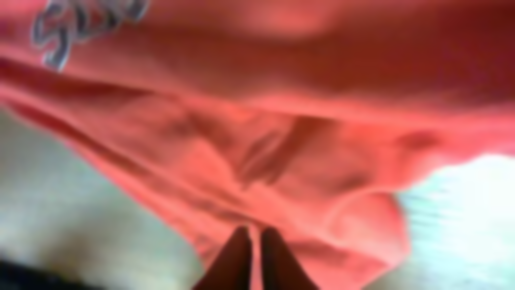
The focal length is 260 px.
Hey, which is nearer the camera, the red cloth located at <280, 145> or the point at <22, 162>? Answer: red cloth located at <280, 145>
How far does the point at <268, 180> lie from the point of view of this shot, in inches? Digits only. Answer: 6.5
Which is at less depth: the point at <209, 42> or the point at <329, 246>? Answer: point at <209, 42>
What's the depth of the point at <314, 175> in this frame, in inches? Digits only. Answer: 6.2
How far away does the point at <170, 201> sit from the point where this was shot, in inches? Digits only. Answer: 8.1
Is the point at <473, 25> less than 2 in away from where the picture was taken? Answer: No
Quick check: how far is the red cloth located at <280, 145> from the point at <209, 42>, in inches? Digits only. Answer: 2.9
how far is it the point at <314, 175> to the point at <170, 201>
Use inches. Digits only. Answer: 4.6
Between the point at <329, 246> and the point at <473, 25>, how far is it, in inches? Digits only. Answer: 5.8
